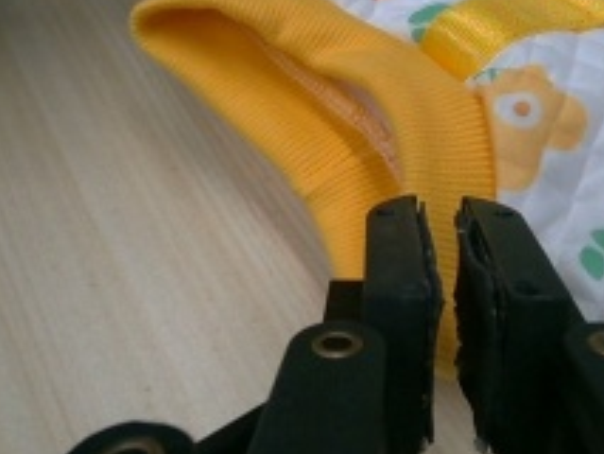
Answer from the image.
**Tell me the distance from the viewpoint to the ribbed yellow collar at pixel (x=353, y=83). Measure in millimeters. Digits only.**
131

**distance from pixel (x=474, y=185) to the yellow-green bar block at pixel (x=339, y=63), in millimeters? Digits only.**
yellow-green bar block not found

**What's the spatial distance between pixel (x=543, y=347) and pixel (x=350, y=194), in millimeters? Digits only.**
70

